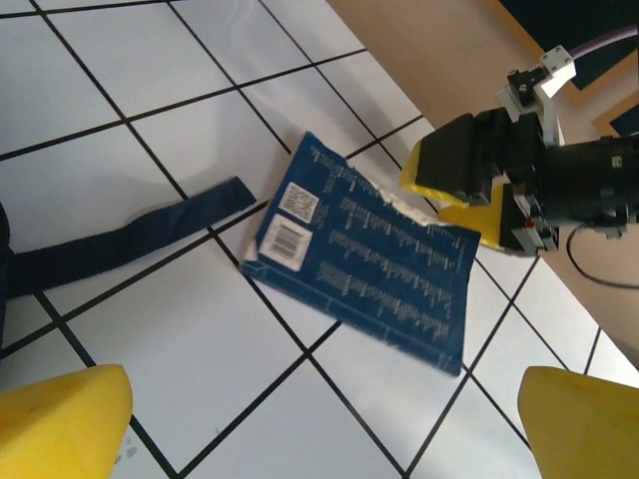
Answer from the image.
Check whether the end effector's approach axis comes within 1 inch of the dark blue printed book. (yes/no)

no

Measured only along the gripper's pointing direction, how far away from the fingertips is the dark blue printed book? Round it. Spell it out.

eight inches

